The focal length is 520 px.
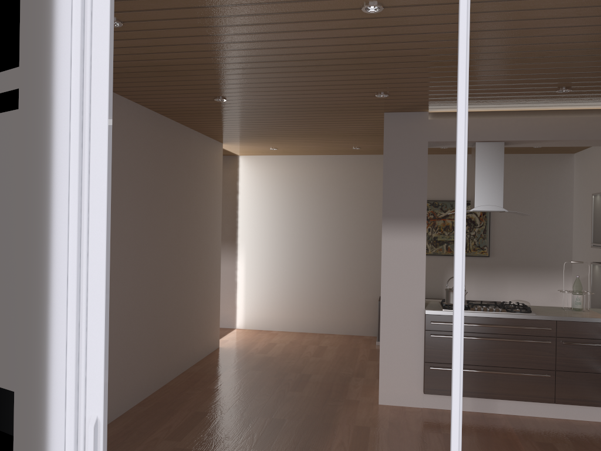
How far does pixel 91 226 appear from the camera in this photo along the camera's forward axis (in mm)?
1594

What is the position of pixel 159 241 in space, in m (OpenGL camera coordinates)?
(-1.38, -0.16, -5.10)

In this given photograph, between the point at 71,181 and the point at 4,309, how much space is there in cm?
46

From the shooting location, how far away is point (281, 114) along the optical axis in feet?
16.4

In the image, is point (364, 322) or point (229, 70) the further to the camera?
point (364, 322)

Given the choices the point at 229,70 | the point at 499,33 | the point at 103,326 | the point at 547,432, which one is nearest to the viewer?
the point at 103,326

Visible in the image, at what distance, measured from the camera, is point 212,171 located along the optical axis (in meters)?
6.54

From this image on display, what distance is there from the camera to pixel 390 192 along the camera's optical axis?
4.80 metres

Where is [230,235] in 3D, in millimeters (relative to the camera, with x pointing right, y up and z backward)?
(-1097, -161, -8144)

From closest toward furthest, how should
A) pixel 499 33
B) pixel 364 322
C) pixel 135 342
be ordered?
pixel 499 33
pixel 135 342
pixel 364 322

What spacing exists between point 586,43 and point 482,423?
309cm

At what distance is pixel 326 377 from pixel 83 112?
182 inches

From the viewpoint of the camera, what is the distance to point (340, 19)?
2.64 m

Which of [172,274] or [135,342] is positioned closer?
[135,342]

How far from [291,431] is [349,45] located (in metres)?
2.95

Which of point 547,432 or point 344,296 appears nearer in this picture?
point 547,432

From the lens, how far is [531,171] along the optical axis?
734 centimetres

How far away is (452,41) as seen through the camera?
292 centimetres

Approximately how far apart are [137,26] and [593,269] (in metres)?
5.20

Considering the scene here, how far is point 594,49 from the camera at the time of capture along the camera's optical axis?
9.84 feet

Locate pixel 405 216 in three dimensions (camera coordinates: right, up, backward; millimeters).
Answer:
(967, 84, -4777)

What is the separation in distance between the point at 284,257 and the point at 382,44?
17.3 ft

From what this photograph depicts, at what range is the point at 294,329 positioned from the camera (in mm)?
7960
